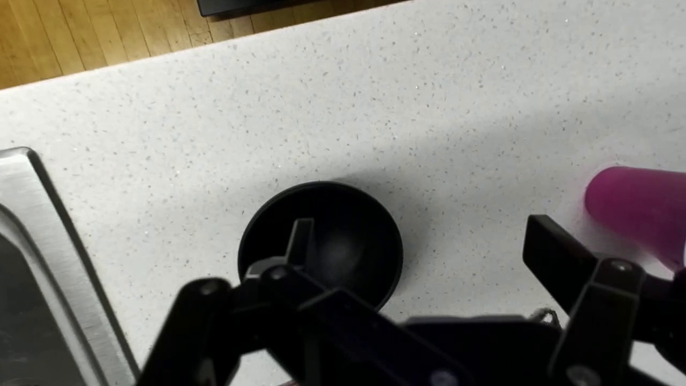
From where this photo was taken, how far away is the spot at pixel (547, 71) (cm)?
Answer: Approx. 33.8 cm
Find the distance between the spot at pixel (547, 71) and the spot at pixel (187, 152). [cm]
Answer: Approx. 31.0 cm
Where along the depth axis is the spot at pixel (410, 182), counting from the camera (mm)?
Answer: Approx. 347 mm
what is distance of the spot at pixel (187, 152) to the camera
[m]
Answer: Approx. 0.315 m
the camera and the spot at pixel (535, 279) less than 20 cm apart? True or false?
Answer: False
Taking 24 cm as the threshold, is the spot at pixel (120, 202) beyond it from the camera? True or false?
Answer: True
